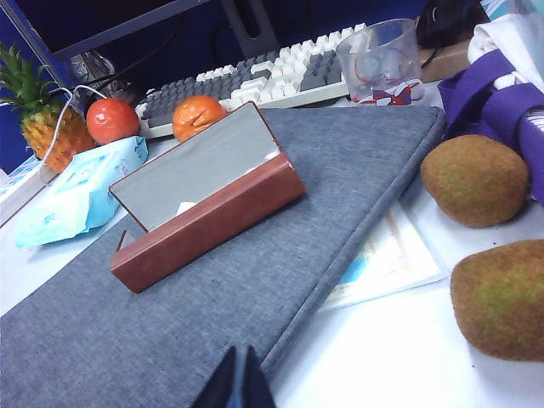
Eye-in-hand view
case visible? Return a boolean.

true

How far does the cup lie from the point of view of this shot, in mm? Roughly is fine. Reply in plain English.

The distance between the camera and the cup comes out to 376 mm.

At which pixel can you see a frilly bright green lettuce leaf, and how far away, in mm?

I can't answer that: there isn't a frilly bright green lettuce leaf in the photo.

